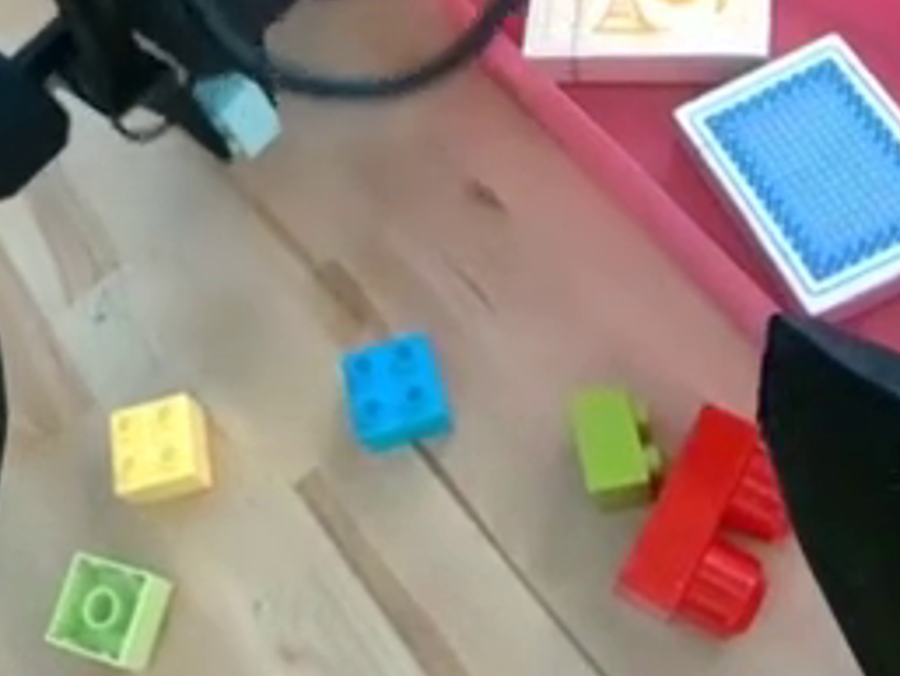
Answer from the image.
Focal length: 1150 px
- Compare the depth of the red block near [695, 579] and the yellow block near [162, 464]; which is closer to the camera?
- the red block
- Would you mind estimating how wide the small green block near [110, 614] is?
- 3.6 centimetres
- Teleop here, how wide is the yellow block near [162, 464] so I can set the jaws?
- 3.7 centimetres
